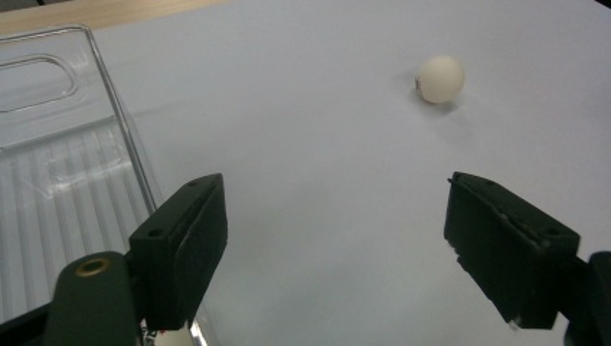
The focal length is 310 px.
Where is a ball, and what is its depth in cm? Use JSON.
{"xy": [438, 80], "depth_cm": 25.8}
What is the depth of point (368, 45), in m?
0.322
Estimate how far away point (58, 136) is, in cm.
22.5
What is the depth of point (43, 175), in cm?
20.8
